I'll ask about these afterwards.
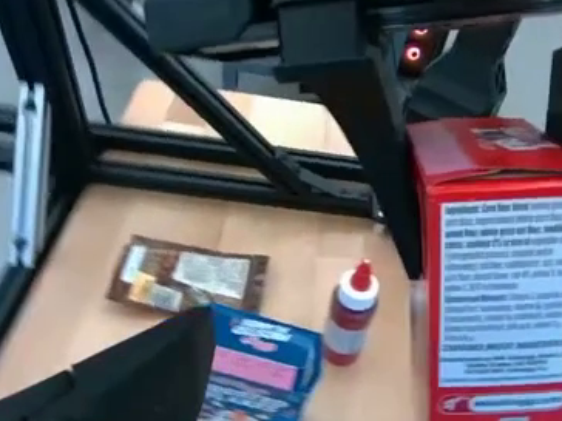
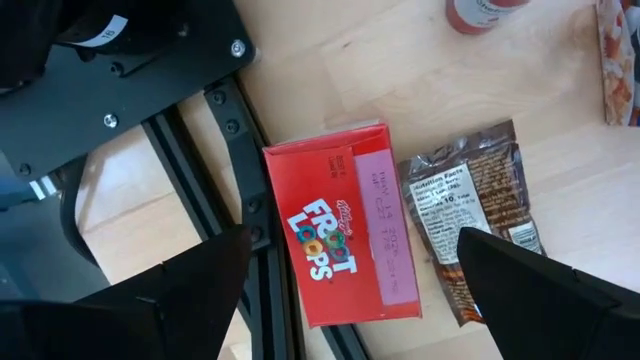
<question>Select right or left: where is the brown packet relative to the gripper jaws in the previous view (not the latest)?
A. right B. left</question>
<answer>B</answer>
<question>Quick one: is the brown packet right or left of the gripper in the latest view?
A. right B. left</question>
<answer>A</answer>
